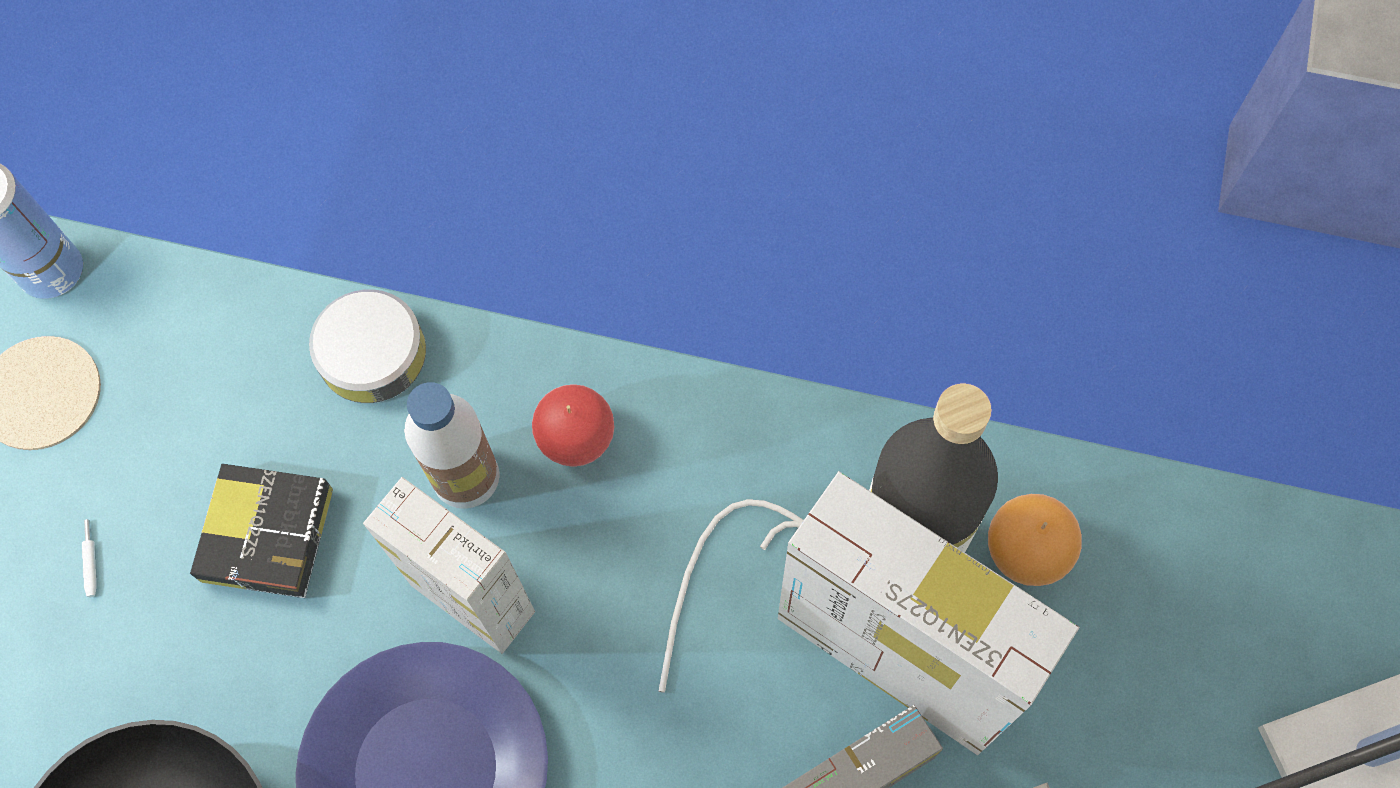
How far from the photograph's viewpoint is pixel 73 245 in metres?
1.211

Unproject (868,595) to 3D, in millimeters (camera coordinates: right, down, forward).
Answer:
(101, 121, 909)

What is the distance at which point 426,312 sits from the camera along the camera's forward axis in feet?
3.957

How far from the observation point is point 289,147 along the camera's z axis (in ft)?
7.130

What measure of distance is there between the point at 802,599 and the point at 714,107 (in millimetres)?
1295

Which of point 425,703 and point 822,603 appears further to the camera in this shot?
point 425,703

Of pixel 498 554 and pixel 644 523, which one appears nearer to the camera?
pixel 498 554

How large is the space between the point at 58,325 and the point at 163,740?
35.9 centimetres

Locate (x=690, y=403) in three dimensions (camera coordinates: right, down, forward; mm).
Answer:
(-7, 7, 1174)

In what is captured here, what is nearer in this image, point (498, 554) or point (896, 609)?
point (896, 609)

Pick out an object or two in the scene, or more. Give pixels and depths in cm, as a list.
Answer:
- coaster (45, 392): 118.1 cm

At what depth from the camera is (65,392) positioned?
1.181 m

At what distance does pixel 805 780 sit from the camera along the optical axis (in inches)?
40.17

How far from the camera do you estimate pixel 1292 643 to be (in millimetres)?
1098

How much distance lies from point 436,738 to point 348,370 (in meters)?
0.284

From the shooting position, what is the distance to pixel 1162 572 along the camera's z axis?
111.9 cm

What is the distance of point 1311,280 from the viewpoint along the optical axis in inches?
81.56

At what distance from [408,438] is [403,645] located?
6.14 inches
